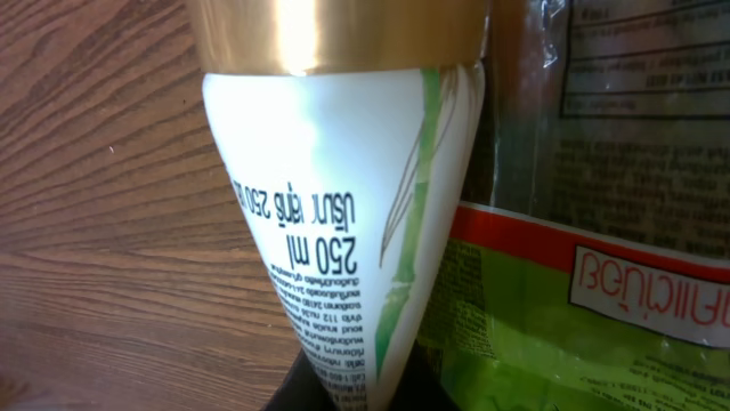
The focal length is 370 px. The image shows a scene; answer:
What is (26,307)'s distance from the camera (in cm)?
33.4

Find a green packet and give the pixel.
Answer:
[548,341]

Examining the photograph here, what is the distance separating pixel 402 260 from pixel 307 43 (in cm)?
3.6

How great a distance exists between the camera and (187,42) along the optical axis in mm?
153

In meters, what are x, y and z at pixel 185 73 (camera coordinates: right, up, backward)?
(-0.076, 0.056, -0.159)

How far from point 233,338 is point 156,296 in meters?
0.06

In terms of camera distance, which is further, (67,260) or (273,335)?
(67,260)

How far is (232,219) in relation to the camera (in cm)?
18.1

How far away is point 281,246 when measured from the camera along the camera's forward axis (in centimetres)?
6.0

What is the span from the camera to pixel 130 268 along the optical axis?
0.775 feet

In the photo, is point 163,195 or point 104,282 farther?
point 104,282

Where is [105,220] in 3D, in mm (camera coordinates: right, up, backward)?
(-159, -11, -228)

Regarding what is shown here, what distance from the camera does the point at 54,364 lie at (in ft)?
1.18

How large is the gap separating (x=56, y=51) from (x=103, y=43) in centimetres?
3.8

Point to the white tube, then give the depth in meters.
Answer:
(341, 228), 0.057 meters

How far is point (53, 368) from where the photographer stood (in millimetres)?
366

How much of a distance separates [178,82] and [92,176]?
10.0cm

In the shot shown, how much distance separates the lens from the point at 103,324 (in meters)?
0.28

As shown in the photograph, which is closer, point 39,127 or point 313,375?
point 313,375
